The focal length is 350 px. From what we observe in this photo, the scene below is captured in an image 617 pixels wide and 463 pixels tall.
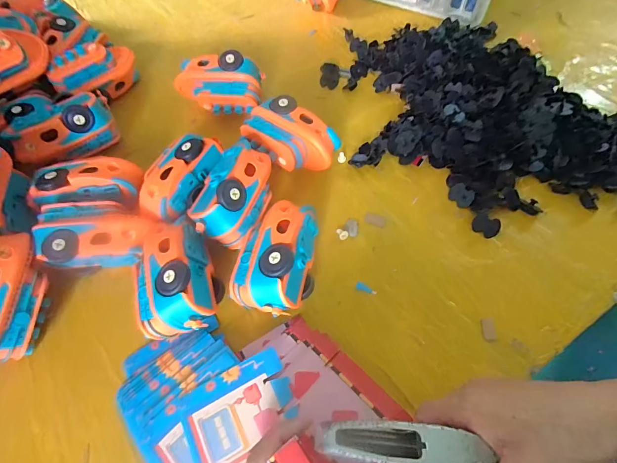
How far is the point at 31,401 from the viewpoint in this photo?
1.236 ft

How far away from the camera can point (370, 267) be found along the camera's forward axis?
0.44m

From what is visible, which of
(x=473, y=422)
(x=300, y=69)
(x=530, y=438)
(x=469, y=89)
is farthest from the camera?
(x=300, y=69)

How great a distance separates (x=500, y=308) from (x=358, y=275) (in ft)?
0.55

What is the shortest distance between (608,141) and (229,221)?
53.3cm

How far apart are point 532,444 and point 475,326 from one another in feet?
0.63

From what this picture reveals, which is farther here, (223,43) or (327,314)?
(223,43)

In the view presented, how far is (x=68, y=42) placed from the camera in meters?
0.60

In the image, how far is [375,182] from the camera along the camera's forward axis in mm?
506

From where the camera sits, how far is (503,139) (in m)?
0.49

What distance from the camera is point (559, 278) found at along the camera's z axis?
0.43 meters

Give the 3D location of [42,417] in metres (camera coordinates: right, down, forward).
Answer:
(-0.279, 0.196, 0.369)

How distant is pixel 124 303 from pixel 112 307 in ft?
0.05

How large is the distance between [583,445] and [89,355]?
46.0 centimetres

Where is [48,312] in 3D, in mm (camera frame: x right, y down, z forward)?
(-310, 97, 419)

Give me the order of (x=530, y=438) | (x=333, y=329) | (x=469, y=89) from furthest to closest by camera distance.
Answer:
(x=469, y=89), (x=333, y=329), (x=530, y=438)

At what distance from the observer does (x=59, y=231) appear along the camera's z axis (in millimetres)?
398

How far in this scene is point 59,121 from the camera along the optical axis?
0.48 metres

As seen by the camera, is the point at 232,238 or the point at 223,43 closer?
the point at 232,238

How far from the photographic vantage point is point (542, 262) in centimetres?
43.7

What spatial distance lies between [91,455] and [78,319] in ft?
0.50

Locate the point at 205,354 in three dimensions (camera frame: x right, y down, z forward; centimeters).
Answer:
(-11.1, 13.2, 37.7)

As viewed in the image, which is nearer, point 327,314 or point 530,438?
point 530,438
